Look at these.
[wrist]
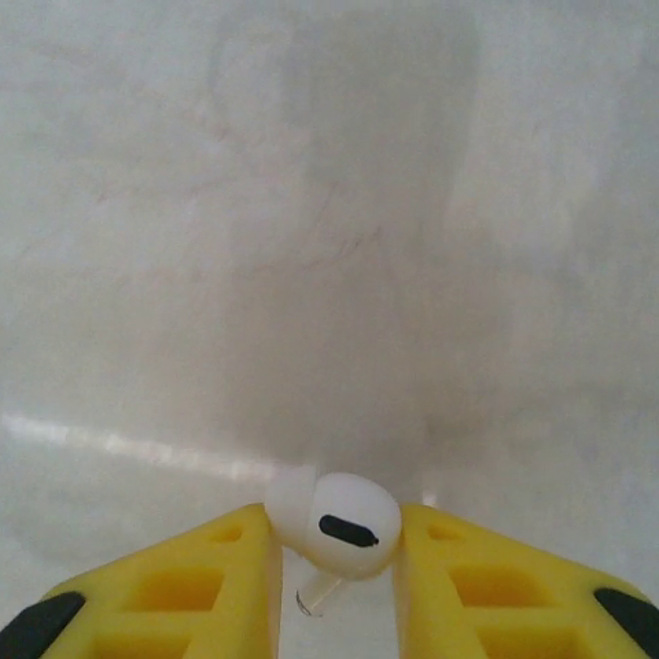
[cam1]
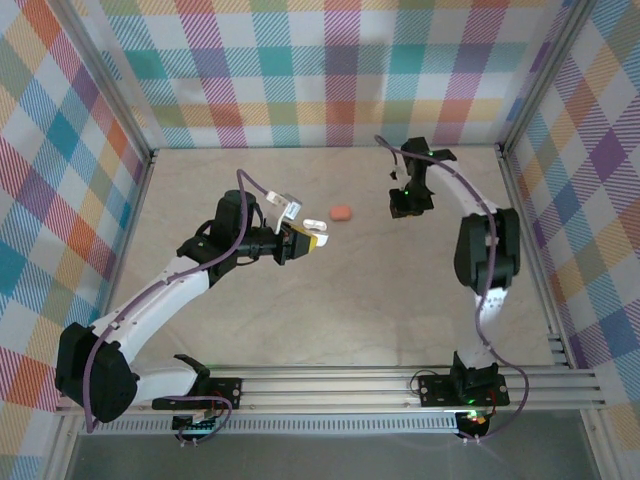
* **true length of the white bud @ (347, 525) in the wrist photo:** 2cm.
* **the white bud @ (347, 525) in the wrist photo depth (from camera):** 8cm.
